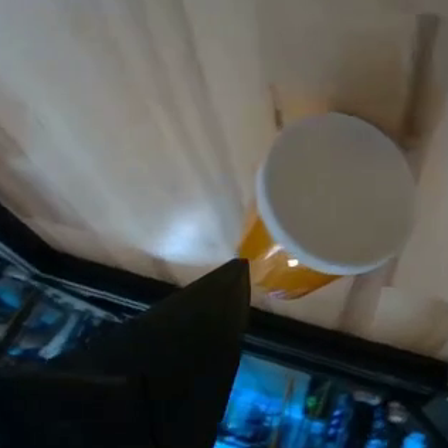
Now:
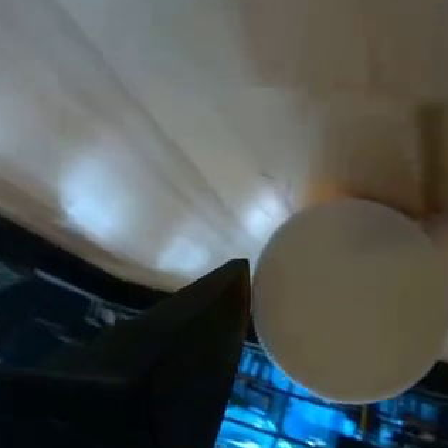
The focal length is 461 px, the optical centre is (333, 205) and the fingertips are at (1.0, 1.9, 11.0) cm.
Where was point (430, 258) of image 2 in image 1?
[403, 183]
